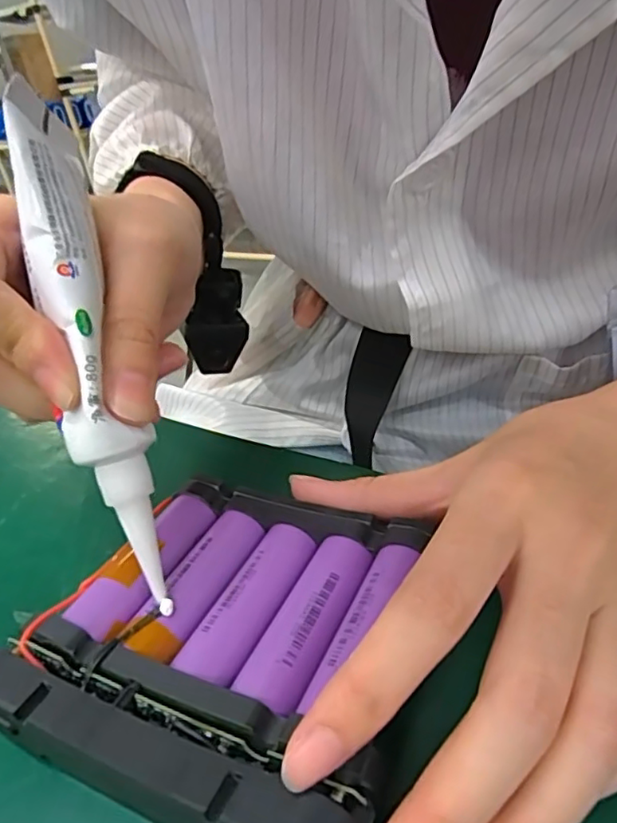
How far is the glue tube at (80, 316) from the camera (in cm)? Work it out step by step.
Edges: (24, 81), (156, 603)
Physical span ≈ 15.6 cm
Span in pixels = √((156 - 24)² + (603 - 81)²) = 538 px
Focal length ≈ 580 px
Depth = focal length · physical span / span in pixels = 580 · 15.6 / 538 = 16.8 cm
